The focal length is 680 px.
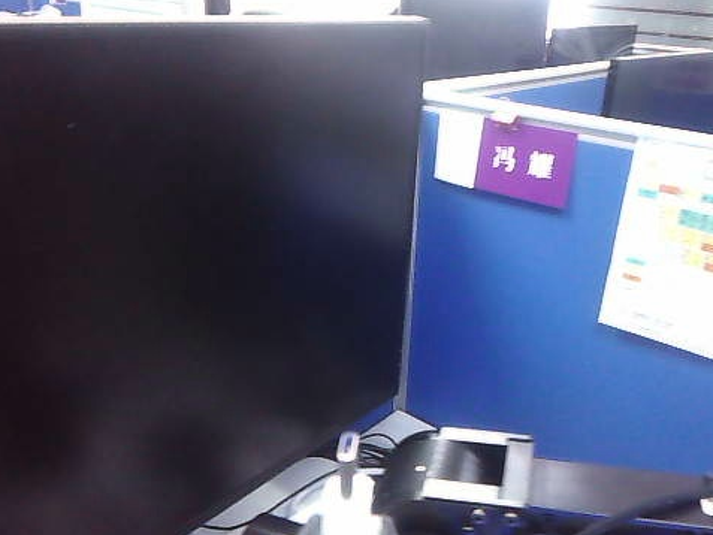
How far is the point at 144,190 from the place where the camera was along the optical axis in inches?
15.56

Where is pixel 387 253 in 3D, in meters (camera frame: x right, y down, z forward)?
(0.028, -0.013, 0.601)

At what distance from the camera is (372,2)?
7.989ft

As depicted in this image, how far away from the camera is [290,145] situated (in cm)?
47.1

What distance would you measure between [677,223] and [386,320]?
12.02 inches

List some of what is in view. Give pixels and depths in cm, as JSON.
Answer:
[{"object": "monitor", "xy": [150, 301], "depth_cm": 42.1}]

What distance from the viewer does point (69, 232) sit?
369 mm

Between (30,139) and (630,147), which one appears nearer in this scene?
(30,139)

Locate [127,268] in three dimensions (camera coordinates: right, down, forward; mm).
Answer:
(-130, 0, 403)

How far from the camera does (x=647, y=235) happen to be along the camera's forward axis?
2.210 feet

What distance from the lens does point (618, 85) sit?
945mm

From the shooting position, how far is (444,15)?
4.428 feet

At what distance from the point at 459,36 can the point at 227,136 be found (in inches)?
41.13

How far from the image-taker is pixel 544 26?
1341 mm

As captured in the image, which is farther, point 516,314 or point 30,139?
point 516,314

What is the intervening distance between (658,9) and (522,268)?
1398 millimetres

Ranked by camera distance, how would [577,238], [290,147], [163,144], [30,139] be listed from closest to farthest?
1. [30,139]
2. [163,144]
3. [290,147]
4. [577,238]

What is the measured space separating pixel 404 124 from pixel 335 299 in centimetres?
15.6
